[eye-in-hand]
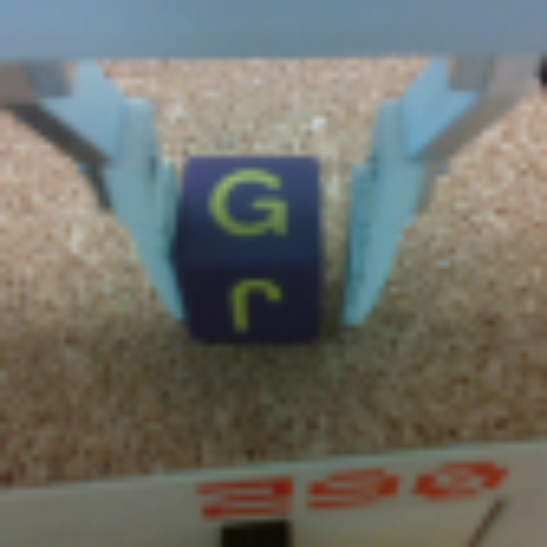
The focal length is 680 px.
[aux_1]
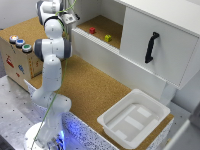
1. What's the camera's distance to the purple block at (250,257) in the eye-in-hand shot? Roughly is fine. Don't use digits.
seventeen centimetres
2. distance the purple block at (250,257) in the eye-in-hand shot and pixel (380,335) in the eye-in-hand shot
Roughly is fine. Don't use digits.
four centimetres
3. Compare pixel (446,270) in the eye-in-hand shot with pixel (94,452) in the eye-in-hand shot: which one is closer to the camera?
pixel (94,452) in the eye-in-hand shot
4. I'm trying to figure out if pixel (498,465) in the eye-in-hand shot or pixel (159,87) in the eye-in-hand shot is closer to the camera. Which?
pixel (498,465) in the eye-in-hand shot
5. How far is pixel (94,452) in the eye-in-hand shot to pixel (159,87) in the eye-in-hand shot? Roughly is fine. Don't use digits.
fourteen centimetres
